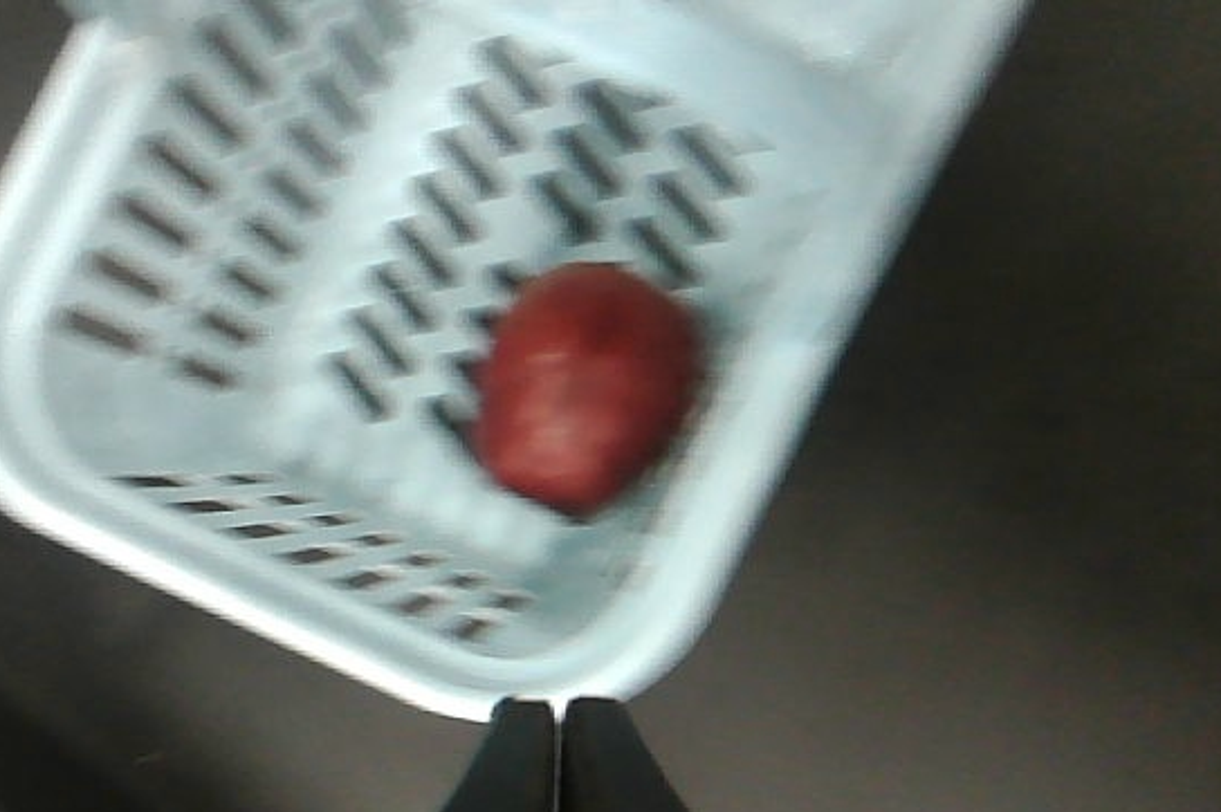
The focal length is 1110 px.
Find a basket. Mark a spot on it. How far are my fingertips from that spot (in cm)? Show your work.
Where the fingertips would meet: pixel (558, 779), depth: about 12.0 cm
Basket: pixel (263, 218), depth: about 34.9 cm
Forward = object depth - fingertip depth = 34.9 - 12.0 = 22.9 cm
Right of the fingertips: about -9.1 cm
Down from the fingertips: about -11.8 cm
Distance = sqrt(forward^2 + right^2 + down^2) = sqrt(22.9^2 + (-9.1)^2 + (-11.8)^2) = 27.3 cm
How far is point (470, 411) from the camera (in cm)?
39.2
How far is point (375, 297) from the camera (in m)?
0.398
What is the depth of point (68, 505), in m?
0.271
